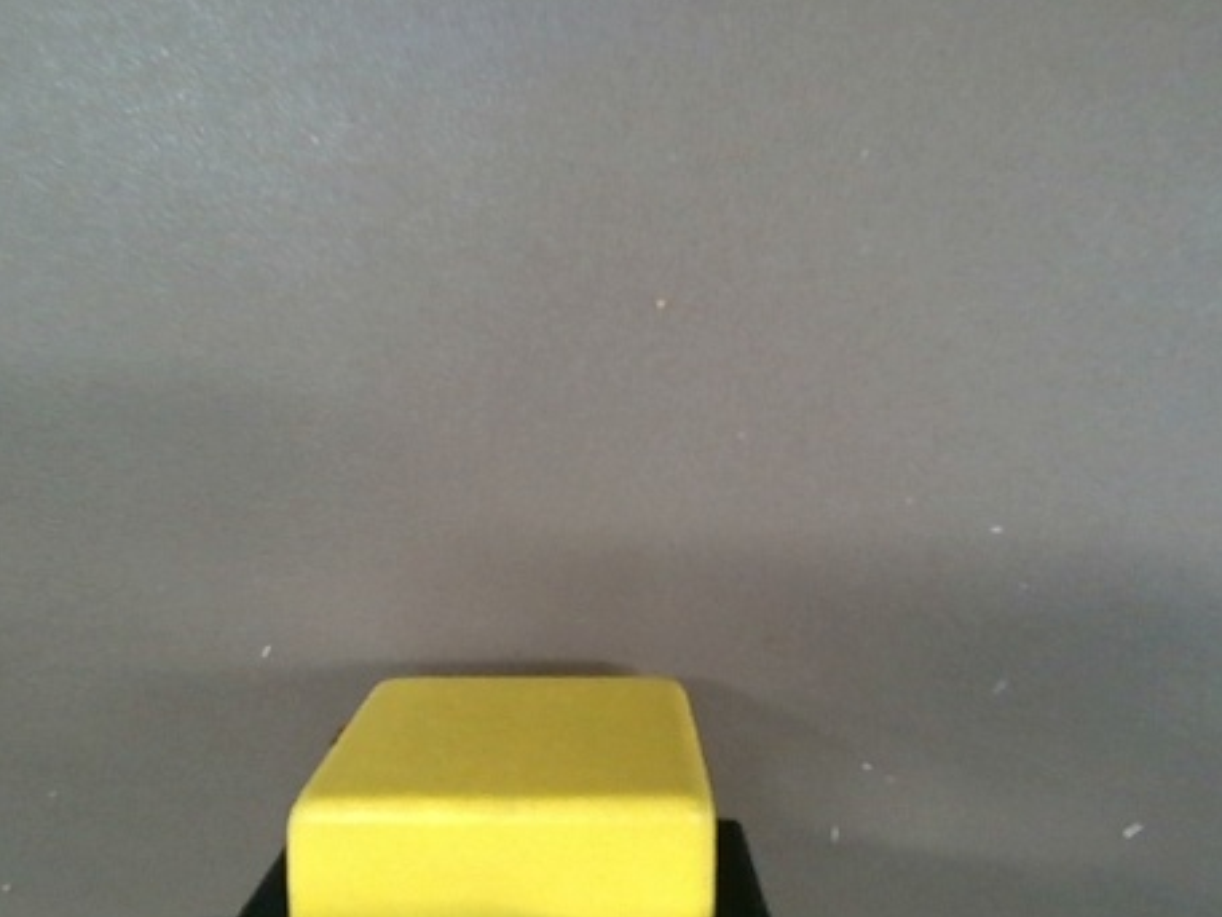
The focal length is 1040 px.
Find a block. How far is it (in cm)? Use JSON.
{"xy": [502, 837], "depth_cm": 12.1}
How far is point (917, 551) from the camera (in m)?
0.170
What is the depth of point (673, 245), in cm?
16.5
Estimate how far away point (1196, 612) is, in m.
0.170
